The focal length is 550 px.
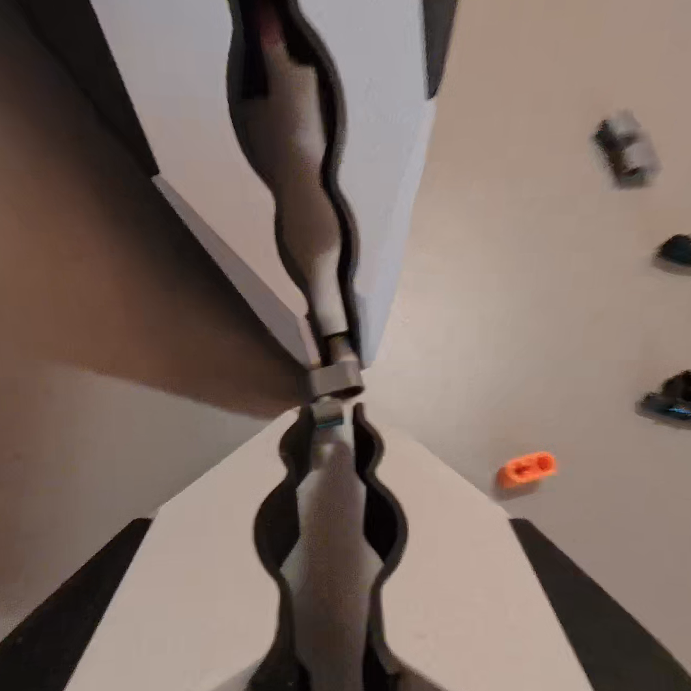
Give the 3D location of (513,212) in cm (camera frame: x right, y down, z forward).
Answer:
(5.9, -4.1, 21.0)

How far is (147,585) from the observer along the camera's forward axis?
7.4cm

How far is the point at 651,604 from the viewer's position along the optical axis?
152 mm

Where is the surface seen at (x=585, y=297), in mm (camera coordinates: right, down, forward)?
(82, -12, 199)

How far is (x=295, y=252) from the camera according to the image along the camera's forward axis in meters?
0.187

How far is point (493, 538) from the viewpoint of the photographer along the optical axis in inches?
3.37

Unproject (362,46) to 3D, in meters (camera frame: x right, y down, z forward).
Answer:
(0.003, -0.057, 0.129)

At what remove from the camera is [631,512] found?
16.4 cm

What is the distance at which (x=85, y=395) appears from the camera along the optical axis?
0.153 metres

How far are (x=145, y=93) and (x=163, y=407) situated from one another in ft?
0.247

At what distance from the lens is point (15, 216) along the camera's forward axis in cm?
17.5

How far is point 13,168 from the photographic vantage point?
183mm

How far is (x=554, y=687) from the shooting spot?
6.0cm
